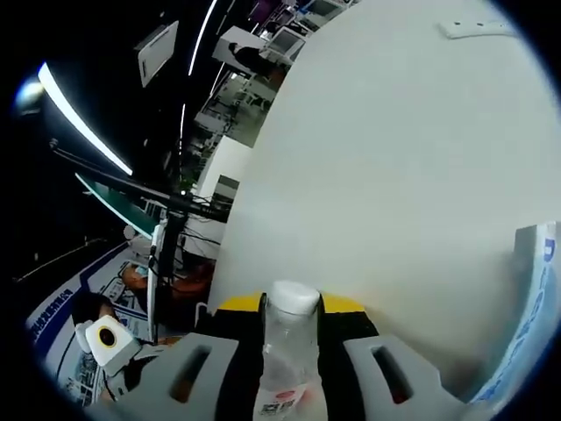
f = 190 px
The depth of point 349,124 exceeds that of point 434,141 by 80 millimeters.
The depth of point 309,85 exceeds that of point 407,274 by 204 millimeters.
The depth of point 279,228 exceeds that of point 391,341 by 165 millimeters.
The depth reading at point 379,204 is 116 millimeters.
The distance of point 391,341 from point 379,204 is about 89 millimeters.
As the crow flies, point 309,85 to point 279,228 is 276 millimeters.
